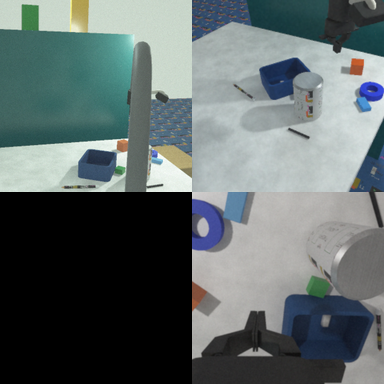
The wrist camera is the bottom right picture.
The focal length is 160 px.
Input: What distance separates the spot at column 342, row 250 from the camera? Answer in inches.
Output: 5.9 in.
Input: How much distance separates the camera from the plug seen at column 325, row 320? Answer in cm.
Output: 30.7 cm.
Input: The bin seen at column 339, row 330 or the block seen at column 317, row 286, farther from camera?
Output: The bin.
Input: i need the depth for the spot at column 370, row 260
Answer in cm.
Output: 15.7 cm.
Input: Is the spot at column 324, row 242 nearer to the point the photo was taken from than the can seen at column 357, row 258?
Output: No.
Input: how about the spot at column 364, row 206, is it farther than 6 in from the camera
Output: Yes.
